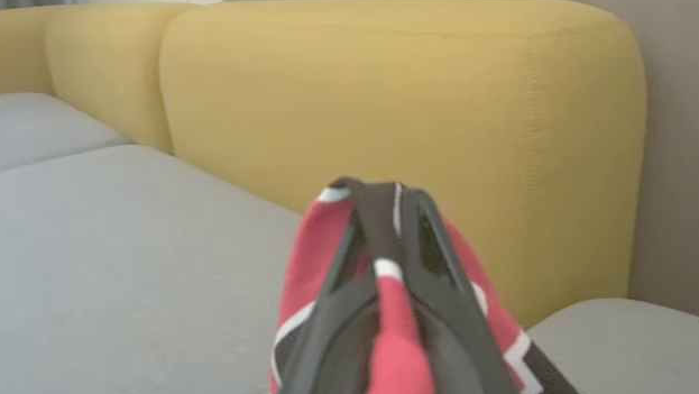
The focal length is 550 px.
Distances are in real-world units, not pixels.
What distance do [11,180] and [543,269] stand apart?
3.485 ft

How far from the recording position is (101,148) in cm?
140.1

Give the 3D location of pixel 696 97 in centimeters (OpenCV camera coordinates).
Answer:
(49.0, -14.0, 72.8)

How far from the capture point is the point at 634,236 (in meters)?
0.858

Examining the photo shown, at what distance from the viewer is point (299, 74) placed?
92.9 centimetres

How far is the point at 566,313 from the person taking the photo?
619mm

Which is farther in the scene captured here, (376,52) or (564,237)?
(376,52)

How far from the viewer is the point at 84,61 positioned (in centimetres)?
185.6

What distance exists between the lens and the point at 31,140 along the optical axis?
57.36 inches

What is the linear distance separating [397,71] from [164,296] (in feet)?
1.364

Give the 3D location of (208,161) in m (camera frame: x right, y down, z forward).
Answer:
(-0.329, -0.086, 1.318)

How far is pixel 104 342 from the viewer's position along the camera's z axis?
61.6cm

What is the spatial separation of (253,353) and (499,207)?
329 mm

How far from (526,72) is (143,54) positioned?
1146 mm

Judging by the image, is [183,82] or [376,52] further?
[183,82]

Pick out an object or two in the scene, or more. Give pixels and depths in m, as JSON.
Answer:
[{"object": "yellow backrest", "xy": [403, 94], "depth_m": 0.738}]

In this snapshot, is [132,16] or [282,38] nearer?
[282,38]

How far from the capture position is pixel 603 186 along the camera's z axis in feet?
2.327
